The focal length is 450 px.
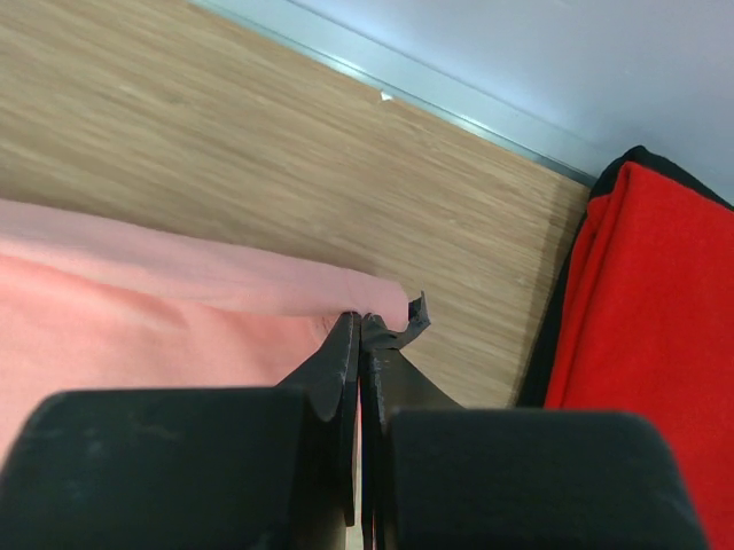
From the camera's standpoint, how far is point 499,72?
0.821 ft

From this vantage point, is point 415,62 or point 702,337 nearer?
point 702,337

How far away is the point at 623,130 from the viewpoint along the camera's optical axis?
0.258m

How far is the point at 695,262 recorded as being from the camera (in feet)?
0.692

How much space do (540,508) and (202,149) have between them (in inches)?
8.65

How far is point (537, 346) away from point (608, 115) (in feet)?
0.453

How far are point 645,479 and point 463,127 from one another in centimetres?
24.3

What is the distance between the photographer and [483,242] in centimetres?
23.6

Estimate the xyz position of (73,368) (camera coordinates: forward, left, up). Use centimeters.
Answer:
(18.9, 12.5, -4.0)

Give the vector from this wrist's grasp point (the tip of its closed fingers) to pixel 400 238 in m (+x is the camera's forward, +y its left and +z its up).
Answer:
(0.078, -0.019, 0.036)

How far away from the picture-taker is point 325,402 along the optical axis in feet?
0.261

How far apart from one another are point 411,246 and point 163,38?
6.30 inches

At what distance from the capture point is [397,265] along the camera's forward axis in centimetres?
22.5

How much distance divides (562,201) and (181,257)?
0.200 metres

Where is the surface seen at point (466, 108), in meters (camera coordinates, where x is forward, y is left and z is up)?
(0.255, -0.056, 0.095)

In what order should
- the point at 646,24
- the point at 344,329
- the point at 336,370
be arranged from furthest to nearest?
the point at 646,24
the point at 344,329
the point at 336,370

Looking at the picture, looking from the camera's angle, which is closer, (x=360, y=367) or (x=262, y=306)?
(x=360, y=367)

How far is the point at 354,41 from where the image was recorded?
0.819ft

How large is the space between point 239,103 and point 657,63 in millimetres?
203

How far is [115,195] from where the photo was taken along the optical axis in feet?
0.669

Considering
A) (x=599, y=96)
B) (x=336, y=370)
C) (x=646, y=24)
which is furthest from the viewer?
(x=599, y=96)

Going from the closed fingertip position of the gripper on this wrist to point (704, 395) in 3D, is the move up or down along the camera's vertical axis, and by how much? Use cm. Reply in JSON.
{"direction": "down", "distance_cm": 3.7}

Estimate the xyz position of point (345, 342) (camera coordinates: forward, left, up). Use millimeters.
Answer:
(119, 6, -18)

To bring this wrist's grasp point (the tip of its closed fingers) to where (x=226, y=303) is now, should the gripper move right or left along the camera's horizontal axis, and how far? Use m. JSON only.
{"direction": "left", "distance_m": 0.061}

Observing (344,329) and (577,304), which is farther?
(577,304)

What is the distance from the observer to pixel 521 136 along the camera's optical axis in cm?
26.2

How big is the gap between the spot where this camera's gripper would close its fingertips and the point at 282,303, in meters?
0.056
